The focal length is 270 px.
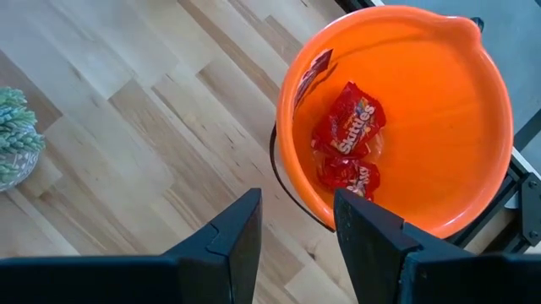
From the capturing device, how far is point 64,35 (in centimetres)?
30.1

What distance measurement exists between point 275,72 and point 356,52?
0.112m

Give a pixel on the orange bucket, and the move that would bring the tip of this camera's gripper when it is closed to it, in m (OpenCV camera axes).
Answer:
[473, 127], offset (0.144, -0.038, 0.104)

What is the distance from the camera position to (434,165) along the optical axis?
244 mm

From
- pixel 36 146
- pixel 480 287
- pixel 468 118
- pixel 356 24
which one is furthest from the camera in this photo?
pixel 36 146

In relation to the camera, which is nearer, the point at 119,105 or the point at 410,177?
the point at 410,177

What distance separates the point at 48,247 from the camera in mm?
289

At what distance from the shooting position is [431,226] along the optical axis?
0.616 ft

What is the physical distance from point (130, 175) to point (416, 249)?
0.307 m

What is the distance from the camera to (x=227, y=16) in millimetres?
317

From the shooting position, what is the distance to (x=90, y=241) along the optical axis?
0.961 ft

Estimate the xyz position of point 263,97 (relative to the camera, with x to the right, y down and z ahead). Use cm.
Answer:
(-1.5, -6.3, 31.6)

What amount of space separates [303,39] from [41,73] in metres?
0.295

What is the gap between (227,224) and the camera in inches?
2.86

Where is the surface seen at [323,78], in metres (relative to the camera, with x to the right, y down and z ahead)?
(0.045, -0.070, 0.260)

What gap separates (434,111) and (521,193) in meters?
0.177

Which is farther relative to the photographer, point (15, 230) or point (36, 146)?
point (15, 230)

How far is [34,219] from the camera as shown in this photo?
11.38 inches
